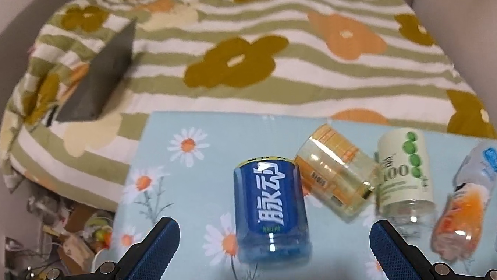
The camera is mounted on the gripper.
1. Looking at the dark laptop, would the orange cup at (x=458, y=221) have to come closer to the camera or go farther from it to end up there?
farther
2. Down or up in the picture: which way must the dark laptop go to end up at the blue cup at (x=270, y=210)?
down
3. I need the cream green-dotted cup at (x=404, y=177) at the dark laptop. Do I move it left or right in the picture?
left
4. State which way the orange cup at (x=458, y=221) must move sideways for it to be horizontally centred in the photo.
left
